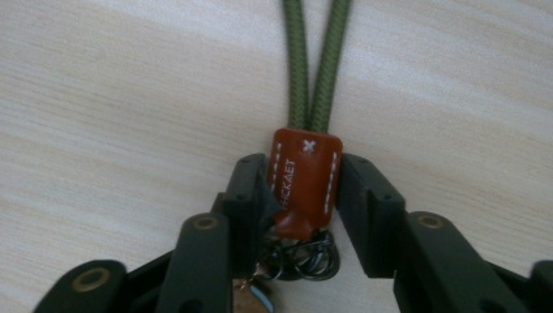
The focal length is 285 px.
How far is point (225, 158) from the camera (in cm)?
11.1
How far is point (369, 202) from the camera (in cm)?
7.3
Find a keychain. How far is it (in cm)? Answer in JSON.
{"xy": [304, 179], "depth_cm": 8.7}
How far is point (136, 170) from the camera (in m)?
0.112
